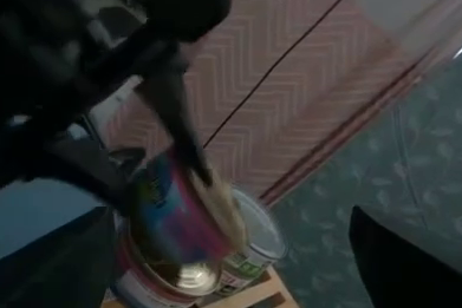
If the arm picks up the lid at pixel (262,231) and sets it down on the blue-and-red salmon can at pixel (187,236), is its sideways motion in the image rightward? No.
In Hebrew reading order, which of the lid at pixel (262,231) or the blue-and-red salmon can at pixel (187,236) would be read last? The blue-and-red salmon can.
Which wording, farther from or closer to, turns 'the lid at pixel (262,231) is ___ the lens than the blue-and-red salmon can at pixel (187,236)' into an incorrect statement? Closer to.
